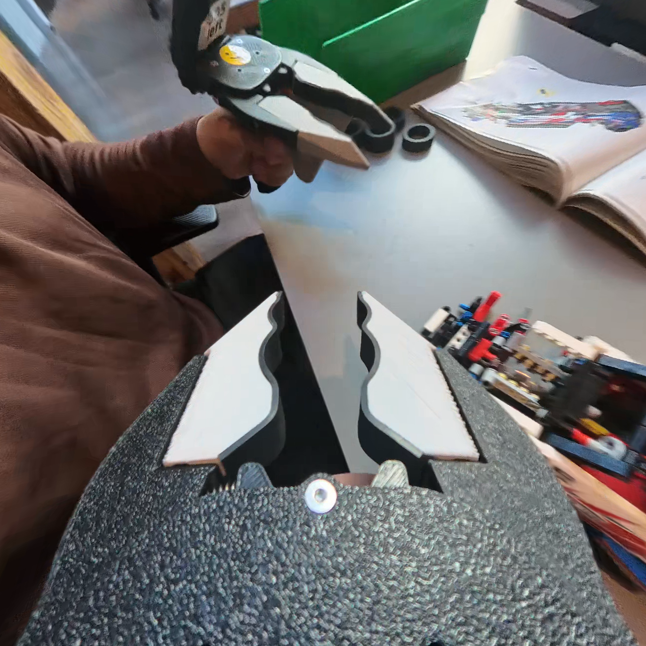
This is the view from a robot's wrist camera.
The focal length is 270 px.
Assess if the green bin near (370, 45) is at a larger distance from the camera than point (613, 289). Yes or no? Yes.
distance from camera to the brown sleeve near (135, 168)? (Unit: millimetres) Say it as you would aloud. Three hundred nineteen millimetres.
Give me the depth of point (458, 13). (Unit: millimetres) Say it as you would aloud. Three hundred eighty millimetres.
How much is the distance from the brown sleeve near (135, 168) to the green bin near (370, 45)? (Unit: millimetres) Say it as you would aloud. Three hundred thirty-nine millimetres.
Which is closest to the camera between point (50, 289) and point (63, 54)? Point (50, 289).
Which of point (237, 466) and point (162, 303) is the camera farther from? Point (162, 303).
